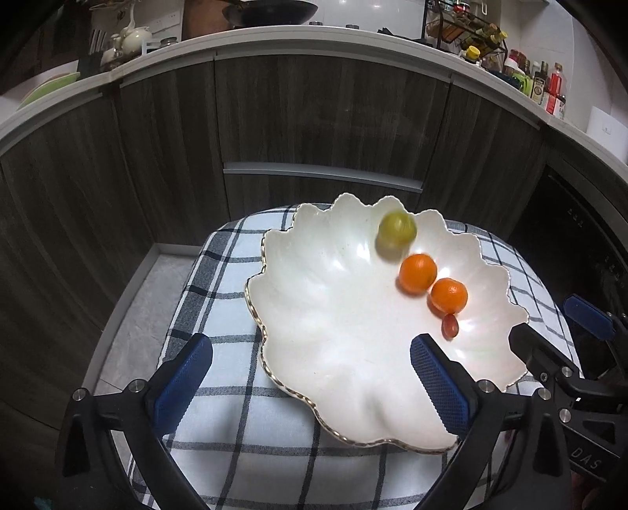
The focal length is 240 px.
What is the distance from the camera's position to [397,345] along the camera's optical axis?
0.728 ft

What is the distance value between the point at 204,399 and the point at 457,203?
31.43 inches

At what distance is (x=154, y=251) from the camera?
2.903 feet

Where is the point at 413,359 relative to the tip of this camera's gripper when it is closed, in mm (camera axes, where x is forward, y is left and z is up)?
(-26, -50, -10)

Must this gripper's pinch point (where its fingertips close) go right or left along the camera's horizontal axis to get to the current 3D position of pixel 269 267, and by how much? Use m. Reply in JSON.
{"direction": "left", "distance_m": 0.036}

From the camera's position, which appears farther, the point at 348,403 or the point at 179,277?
the point at 179,277

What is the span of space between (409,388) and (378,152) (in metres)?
0.574

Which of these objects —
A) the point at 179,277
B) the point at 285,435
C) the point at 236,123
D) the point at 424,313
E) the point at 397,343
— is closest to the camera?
the point at 285,435

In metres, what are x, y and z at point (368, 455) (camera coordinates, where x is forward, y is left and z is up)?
(0.152, -0.048, -0.158)

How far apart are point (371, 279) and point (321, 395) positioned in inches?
6.18

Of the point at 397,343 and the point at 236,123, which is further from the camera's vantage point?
the point at 236,123

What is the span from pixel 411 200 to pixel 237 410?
69.0cm

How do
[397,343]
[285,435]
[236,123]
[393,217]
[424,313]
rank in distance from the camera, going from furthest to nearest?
[236,123], [393,217], [424,313], [397,343], [285,435]

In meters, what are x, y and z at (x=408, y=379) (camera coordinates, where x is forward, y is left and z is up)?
(0.196, -0.091, -0.106)

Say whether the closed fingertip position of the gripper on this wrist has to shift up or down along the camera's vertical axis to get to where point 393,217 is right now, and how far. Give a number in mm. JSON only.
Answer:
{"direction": "up", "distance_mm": 94}

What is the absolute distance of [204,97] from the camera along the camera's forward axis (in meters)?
0.473

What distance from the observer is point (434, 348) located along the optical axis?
0.297 ft

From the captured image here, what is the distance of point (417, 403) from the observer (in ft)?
0.582

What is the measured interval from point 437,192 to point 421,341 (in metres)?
0.681

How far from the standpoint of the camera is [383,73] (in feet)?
1.356

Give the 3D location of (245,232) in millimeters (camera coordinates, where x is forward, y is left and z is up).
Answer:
(327, 91, 49)

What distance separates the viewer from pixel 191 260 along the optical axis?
0.933 metres

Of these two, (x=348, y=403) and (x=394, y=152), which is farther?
(x=394, y=152)

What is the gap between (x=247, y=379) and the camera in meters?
0.193

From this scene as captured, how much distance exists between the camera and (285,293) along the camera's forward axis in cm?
22.4

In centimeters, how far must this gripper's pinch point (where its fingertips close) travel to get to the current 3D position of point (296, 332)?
8.5

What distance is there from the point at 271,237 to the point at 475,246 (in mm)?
247
